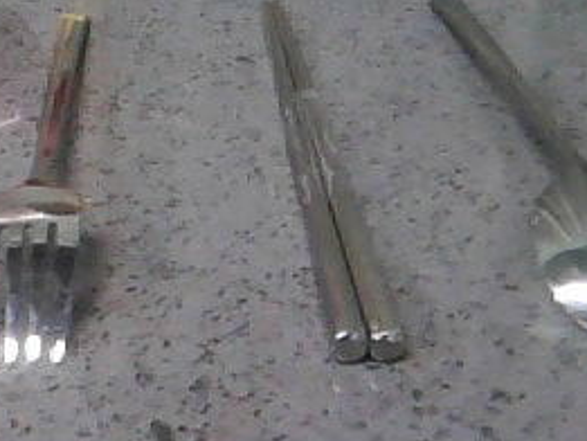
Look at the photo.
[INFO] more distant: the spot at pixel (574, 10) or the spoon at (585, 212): spot at pixel (574, 10)
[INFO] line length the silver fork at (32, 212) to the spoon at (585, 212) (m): 0.12
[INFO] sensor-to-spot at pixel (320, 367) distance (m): 0.22
